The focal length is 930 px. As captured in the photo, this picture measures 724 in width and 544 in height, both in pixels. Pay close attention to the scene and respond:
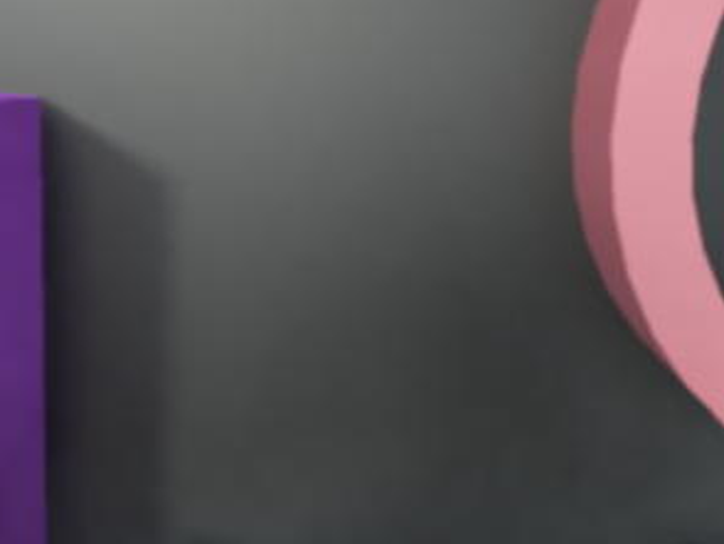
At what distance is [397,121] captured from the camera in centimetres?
13.1

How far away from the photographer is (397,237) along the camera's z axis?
0.13m

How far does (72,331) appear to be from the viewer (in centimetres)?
13.8

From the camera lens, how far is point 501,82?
0.13 meters

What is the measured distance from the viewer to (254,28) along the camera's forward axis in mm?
129

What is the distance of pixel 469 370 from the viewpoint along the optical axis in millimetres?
138
